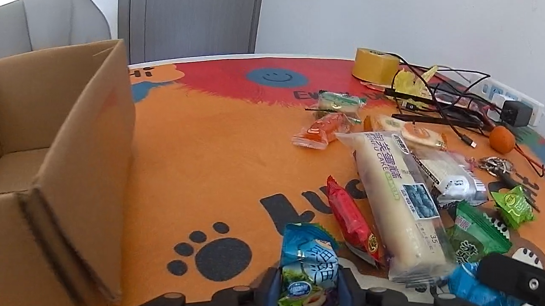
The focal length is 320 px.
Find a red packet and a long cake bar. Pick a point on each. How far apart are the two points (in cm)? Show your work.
Red packet: at (354, 224), depth ≈ 20.2 cm
Long cake bar: at (396, 205), depth ≈ 20.5 cm
Gap across the image ≈ 3.2 cm
Depth gap = 20.5 - 20.2 = 0.3 cm
Straight-line distance = √(gap across the image² + depth gap²) = √(3.2² + 0.3²) = 3.2 cm
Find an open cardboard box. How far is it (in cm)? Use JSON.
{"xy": [81, 179], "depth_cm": 10.8}
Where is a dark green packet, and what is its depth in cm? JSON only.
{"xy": [479, 235], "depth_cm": 19.4}
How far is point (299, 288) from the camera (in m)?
0.134
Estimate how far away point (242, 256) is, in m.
0.193
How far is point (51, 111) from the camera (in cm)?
20.2
